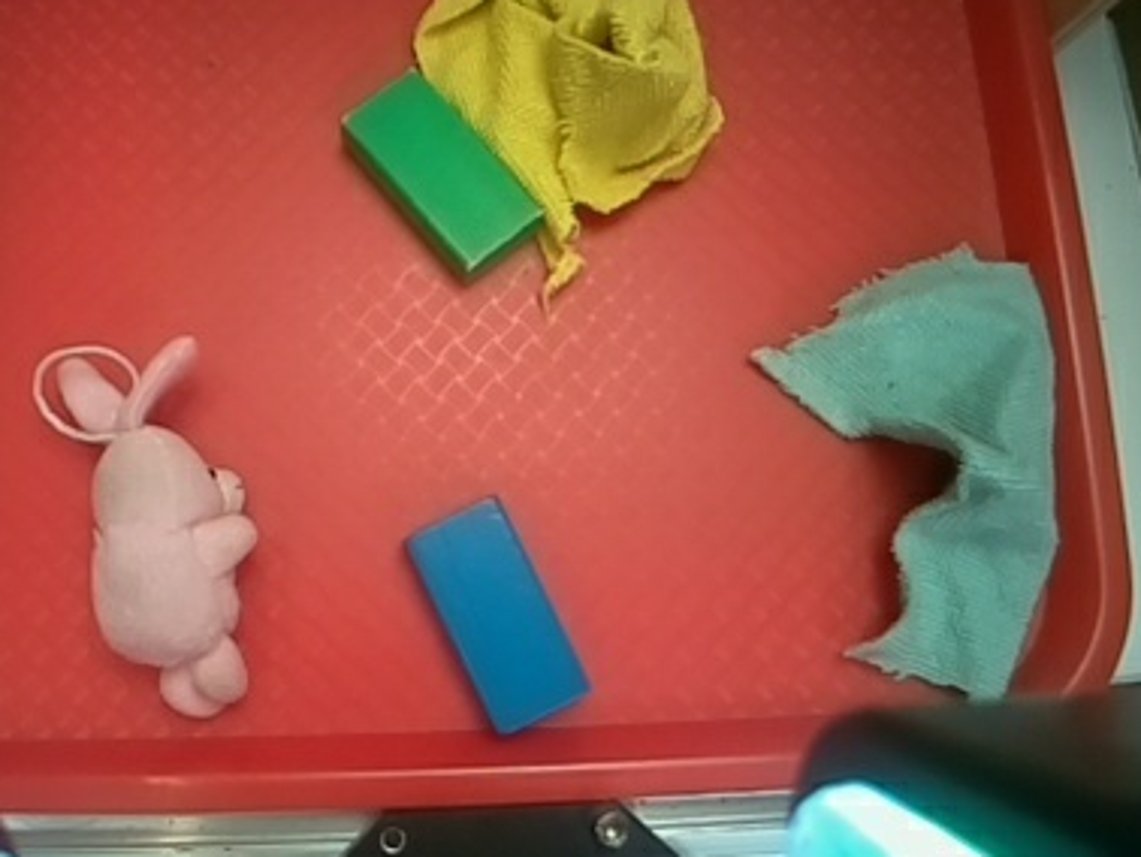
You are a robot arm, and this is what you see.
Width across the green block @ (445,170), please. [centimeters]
2.9 cm
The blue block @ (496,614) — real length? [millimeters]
62 mm
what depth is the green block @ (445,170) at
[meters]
0.289 m
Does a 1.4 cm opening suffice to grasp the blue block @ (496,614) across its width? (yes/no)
no
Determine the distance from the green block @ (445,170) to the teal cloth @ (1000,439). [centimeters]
17.7 cm
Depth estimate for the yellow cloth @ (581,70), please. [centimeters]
26.6 cm
